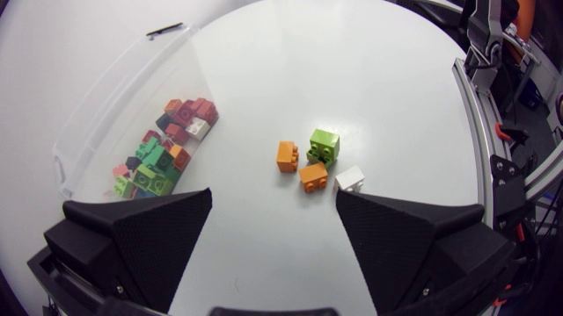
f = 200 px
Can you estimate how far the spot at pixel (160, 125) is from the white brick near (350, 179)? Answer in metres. About 0.252 m
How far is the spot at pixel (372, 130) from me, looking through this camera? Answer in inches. About 11.1 in
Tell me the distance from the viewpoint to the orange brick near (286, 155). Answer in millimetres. About 252 mm
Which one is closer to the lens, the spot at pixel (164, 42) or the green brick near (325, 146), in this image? The green brick near (325, 146)
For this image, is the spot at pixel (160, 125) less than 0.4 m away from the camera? Yes
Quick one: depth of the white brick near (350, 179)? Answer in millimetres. About 218 mm
